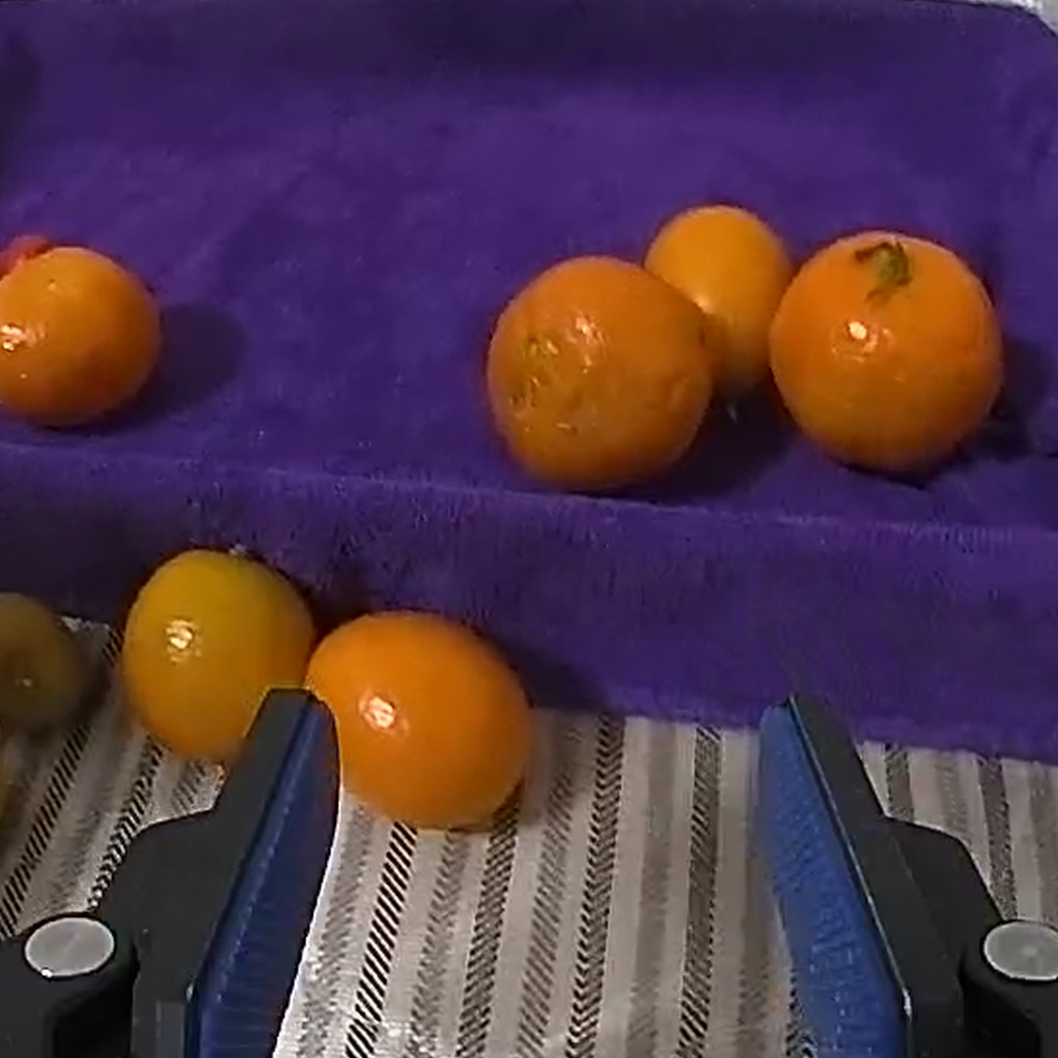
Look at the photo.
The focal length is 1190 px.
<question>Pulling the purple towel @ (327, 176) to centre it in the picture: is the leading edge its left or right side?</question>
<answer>Right</answer>
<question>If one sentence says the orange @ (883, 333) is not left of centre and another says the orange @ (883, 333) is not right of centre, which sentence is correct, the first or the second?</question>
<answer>The first</answer>
